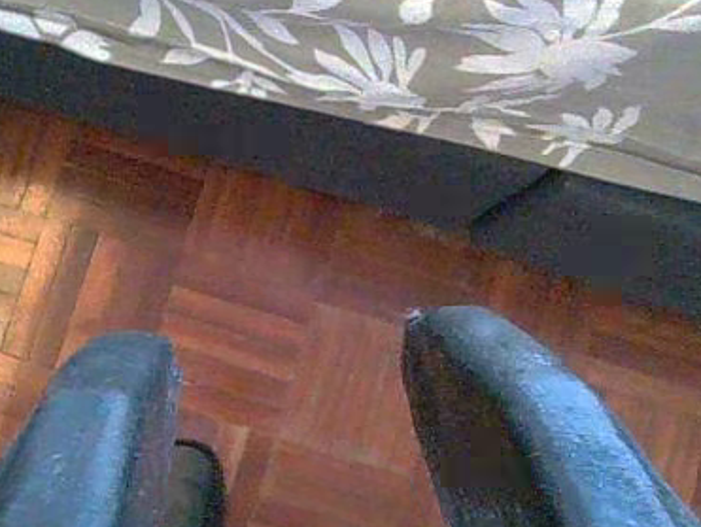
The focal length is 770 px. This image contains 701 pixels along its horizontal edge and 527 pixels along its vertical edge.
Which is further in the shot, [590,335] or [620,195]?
[590,335]

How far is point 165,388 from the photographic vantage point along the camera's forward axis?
84mm

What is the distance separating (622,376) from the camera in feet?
2.42

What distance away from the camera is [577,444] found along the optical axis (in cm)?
6.5

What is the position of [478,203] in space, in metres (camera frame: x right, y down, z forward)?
(0.099, -0.047, 0.612)

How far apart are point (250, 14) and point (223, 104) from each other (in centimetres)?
12.2

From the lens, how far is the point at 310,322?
0.69m

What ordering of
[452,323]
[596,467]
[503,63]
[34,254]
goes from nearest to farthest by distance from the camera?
[596,467]
[452,323]
[503,63]
[34,254]

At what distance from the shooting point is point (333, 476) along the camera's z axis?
2.230 ft

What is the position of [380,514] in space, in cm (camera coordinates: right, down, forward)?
(2.6, 22.7, 68.2)

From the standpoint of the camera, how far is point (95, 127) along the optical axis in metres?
0.69

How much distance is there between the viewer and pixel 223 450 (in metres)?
0.67

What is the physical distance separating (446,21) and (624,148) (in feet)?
0.50

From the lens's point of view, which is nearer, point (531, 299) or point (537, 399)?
point (537, 399)

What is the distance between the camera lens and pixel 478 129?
18.66 inches

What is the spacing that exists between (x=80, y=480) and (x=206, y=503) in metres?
0.60

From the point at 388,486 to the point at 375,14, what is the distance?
0.45 metres

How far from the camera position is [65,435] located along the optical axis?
0.209ft

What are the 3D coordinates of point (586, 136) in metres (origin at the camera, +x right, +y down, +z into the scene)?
(0.137, -0.074, 0.460)

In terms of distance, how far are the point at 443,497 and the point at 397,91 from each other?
0.36 metres

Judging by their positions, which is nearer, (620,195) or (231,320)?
(620,195)

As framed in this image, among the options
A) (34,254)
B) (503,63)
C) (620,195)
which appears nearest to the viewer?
(503,63)

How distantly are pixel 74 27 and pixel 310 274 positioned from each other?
1.047 feet
